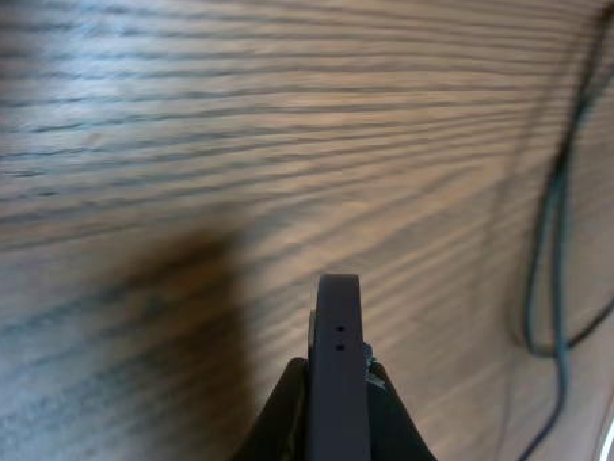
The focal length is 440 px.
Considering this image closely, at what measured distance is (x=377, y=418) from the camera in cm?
6.7

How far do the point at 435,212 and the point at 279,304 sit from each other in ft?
0.233

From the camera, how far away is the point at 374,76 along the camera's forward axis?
0.423ft

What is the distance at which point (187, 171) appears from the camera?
10.7 cm

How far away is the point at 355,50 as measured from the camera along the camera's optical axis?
0.402 ft

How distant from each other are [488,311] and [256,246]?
5.67 inches

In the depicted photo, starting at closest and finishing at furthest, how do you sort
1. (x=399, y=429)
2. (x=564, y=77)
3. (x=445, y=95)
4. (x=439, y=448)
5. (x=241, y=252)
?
(x=399, y=429) → (x=241, y=252) → (x=445, y=95) → (x=564, y=77) → (x=439, y=448)

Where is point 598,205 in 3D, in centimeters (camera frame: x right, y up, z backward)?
(17.9, 1.5, -25.6)

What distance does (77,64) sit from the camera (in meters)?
0.088

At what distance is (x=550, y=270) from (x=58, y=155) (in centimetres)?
24.6

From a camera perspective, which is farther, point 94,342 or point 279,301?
point 279,301

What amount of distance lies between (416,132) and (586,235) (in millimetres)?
180

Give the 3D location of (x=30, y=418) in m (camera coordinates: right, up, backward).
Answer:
(-0.063, -0.043, -0.106)

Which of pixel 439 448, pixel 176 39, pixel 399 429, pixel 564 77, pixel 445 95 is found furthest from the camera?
pixel 439 448

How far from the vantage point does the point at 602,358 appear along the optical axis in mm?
365

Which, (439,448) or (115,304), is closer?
(115,304)

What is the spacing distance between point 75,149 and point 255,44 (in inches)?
1.84

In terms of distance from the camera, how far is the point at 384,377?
0.083 meters

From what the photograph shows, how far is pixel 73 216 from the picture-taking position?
9.7cm

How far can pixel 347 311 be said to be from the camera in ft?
0.298

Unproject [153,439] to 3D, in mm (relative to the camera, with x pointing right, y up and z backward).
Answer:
(-43, -59, -127)

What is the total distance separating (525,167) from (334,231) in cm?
10.9

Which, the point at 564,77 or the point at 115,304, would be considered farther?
the point at 564,77
